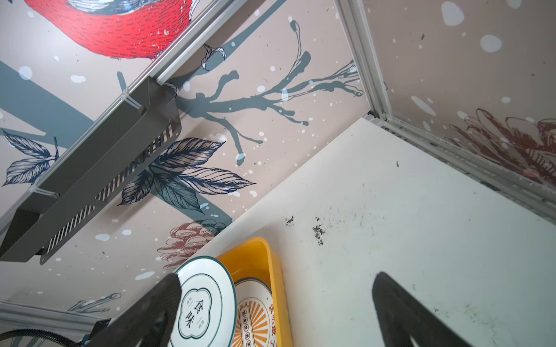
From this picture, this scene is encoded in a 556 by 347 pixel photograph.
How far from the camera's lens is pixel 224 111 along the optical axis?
19.49 inches

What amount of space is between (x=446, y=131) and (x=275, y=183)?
453 millimetres

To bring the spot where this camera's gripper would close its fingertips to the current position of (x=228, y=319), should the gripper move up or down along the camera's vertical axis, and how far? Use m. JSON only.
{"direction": "down", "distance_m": 0.174}

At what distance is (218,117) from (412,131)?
0.513 metres

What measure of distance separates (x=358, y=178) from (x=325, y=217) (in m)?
0.119

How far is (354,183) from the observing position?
1.546 feet

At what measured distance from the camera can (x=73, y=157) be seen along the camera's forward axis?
15.55 inches

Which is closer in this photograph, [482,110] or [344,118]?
[482,110]

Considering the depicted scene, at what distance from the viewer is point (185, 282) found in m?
0.384

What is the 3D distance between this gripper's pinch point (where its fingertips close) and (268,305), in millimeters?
347

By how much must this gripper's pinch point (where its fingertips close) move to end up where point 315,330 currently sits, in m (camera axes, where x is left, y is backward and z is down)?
(-0.069, -0.250, 0.214)

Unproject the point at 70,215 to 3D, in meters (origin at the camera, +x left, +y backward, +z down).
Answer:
(0.364, -0.343, 0.073)

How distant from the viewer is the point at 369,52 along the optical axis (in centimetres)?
47.4

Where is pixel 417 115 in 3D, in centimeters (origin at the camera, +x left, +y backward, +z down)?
(-34.6, -47.8, -12.8)

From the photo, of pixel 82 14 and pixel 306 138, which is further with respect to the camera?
pixel 306 138

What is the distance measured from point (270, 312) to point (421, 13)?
543 millimetres

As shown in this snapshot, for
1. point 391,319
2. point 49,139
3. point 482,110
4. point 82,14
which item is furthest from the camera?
point 49,139

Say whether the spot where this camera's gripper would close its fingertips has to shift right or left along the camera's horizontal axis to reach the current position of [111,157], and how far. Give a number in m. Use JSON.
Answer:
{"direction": "left", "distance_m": 0.264}

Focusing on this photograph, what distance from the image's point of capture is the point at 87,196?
1.096 feet

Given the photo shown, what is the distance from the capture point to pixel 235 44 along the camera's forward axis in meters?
0.427

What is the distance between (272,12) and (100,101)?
16.02 inches

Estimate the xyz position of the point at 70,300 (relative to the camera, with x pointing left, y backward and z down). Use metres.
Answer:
(0.686, -0.647, 0.402)

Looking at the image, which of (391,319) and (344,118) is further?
(344,118)

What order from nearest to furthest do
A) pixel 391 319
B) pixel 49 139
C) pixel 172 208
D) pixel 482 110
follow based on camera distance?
pixel 391 319, pixel 482 110, pixel 49 139, pixel 172 208

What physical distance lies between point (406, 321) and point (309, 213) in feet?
1.408

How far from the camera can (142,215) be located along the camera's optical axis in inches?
22.69

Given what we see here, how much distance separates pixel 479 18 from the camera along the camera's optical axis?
0.242 metres
